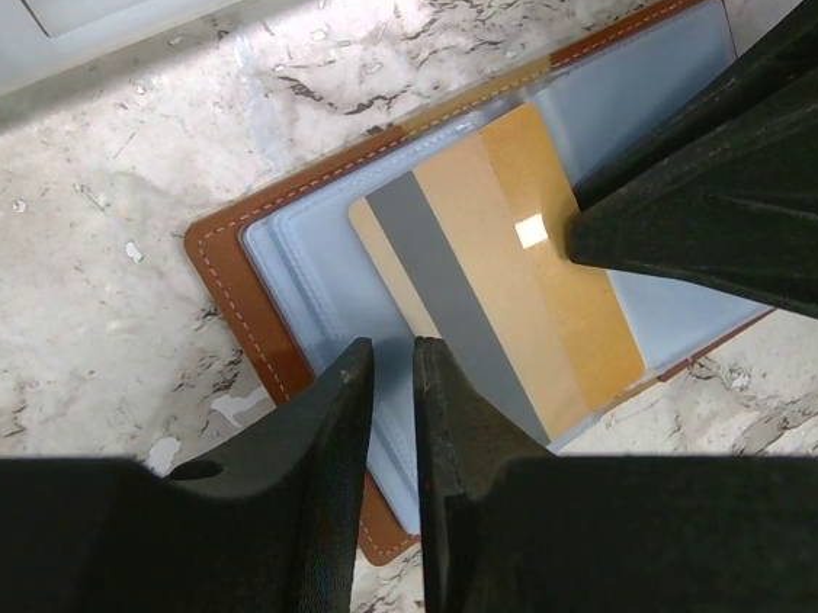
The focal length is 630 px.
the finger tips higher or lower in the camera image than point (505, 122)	lower
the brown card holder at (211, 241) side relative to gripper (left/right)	left
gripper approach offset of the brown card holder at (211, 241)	0.6 in
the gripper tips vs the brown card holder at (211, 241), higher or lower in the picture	lower
